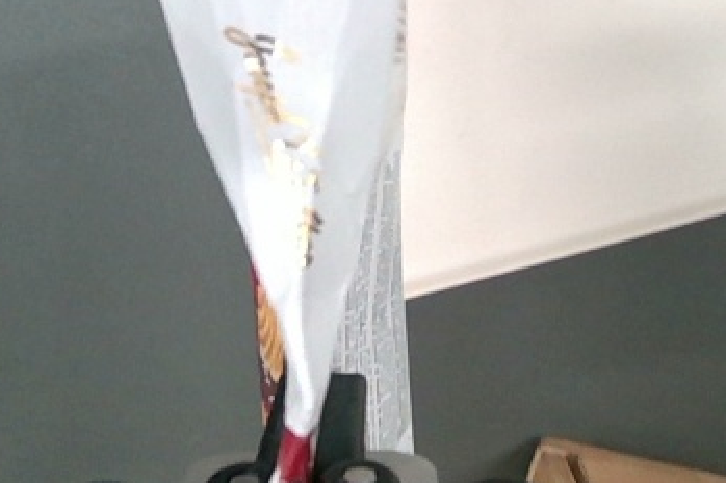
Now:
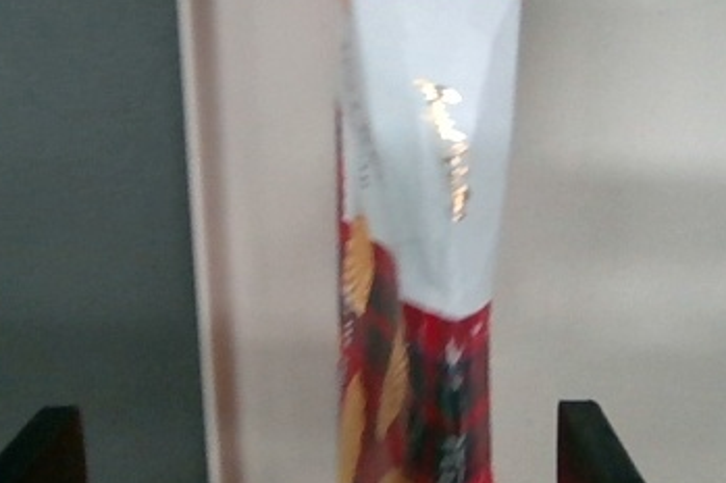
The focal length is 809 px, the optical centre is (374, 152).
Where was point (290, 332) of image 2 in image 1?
hidden
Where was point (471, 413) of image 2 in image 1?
moved
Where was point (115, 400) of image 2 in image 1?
hidden
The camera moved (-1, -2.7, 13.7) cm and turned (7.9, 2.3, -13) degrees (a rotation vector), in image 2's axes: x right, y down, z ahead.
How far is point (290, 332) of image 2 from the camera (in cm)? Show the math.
Match in image 1: hidden, so can't triangulate
Depth ≈ 28.9 cm
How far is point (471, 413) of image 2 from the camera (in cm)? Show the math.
Match in image 1: it moved, so can't triangulate
Depth ≈ 13.6 cm
